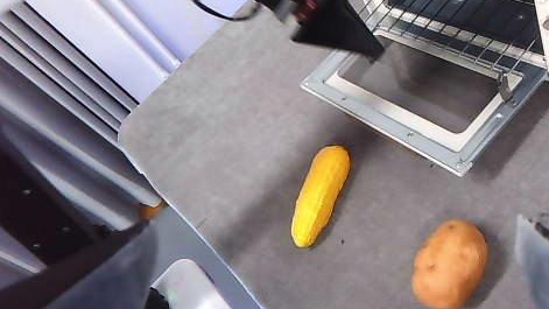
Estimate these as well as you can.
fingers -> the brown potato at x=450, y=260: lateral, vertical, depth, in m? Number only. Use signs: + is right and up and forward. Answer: (0.101, -0.224, 0.307)
